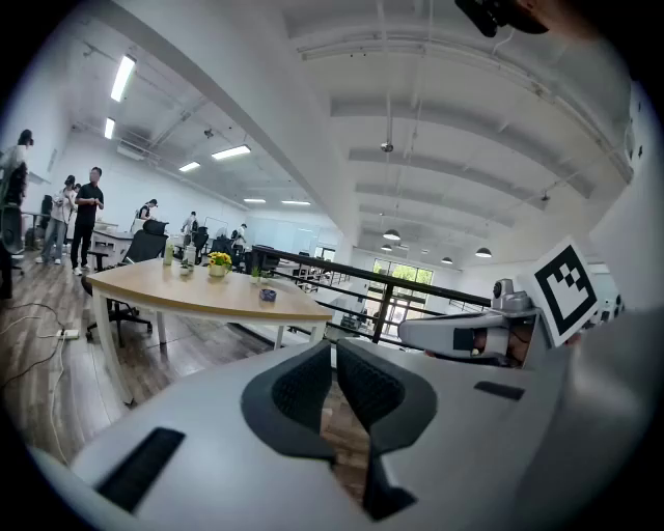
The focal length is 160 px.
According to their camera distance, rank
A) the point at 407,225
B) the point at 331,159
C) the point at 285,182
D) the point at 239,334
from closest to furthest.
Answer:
the point at 239,334, the point at 331,159, the point at 285,182, the point at 407,225

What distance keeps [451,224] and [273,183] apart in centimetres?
682.0

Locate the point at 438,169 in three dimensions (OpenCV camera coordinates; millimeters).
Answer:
(2441, -2234, 2869)

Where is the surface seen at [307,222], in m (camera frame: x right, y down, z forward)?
(-0.939, -1.663, 5.776)

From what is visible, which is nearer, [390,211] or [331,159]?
[331,159]

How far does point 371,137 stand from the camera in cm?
264.7

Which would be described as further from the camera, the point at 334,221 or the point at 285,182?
the point at 285,182

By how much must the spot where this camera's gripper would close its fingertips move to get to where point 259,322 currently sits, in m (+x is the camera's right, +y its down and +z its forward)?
(-0.322, 0.189, 0.513)

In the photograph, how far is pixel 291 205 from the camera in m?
5.82

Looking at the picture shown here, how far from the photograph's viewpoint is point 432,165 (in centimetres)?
289.4

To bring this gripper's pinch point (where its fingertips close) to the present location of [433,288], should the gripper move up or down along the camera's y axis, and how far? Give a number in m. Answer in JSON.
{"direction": "down", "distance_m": 0.144}

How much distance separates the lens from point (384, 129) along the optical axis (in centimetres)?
234.0

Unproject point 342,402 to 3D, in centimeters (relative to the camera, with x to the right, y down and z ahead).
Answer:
(8.0, 104.6, 97.1)

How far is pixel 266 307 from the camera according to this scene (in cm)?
67.8

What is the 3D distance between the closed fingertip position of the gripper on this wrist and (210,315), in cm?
65.5

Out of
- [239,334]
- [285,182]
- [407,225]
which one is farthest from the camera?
[407,225]

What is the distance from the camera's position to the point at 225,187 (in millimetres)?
4909

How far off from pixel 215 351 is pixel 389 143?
3.25 m

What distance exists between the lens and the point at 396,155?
10.020 ft

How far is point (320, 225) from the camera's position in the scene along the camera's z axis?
5.74 m

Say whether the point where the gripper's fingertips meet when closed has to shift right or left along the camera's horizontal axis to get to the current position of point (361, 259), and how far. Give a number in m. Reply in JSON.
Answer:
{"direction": "right", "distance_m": 1.184}

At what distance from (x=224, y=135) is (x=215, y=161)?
62.88 inches

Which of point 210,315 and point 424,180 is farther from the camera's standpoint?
point 424,180

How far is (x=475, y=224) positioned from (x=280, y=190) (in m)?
7.46

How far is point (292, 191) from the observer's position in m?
5.64

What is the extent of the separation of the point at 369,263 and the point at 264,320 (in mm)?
5926

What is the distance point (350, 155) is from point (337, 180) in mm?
776
